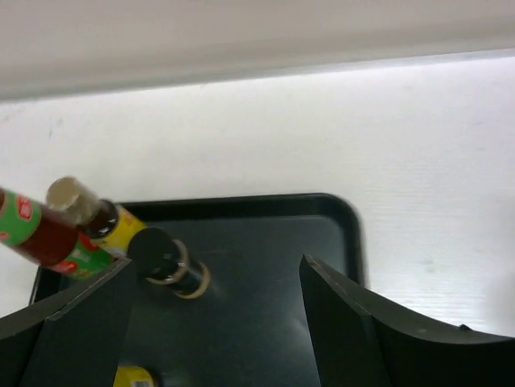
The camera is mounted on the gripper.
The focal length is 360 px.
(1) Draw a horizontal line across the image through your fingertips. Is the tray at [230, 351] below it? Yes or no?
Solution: Yes.
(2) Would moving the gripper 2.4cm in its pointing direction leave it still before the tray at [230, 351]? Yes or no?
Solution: Yes.
